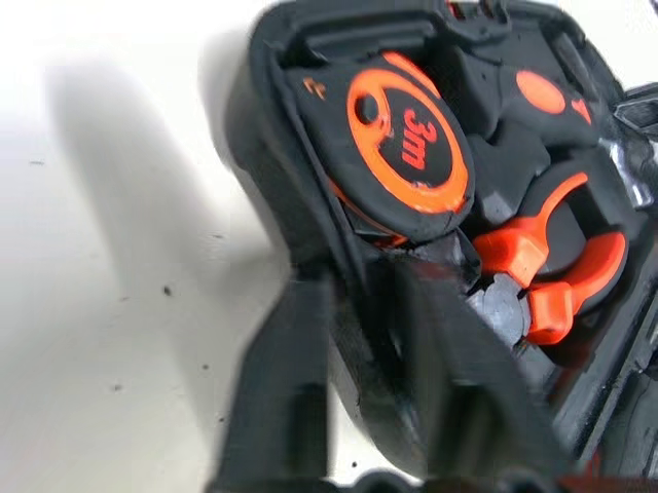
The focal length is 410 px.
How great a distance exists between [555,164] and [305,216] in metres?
0.12

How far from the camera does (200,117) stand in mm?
109

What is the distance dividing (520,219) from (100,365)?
129mm

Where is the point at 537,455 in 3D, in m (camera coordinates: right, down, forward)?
(0.029, 0.029, 0.056)

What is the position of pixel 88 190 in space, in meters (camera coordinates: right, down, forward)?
(-0.054, -0.013, 0.091)

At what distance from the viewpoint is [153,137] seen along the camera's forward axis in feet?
0.33

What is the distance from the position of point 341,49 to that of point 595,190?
4.84 inches

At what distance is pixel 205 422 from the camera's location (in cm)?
9.1

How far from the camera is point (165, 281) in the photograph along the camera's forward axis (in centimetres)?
9.5

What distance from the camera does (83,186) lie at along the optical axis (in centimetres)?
9.1

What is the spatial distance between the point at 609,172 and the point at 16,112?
21.4 cm

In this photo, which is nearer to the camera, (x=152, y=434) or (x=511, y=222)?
(x=152, y=434)

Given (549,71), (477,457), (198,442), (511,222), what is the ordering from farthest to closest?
(549,71) > (511,222) > (198,442) > (477,457)

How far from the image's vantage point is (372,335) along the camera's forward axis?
0.315 feet

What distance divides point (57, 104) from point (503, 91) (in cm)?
14.4

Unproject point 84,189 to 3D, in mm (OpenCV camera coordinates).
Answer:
(-55, -13, 91)

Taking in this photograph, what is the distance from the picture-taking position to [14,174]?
0.09m

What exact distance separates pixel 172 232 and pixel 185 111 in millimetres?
34

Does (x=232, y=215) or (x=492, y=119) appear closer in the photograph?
(x=232, y=215)

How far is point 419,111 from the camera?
12.1 cm

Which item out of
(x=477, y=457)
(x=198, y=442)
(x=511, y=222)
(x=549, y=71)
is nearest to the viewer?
(x=477, y=457)

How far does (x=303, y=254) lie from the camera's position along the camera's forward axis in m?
0.10

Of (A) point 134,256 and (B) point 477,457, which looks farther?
(A) point 134,256
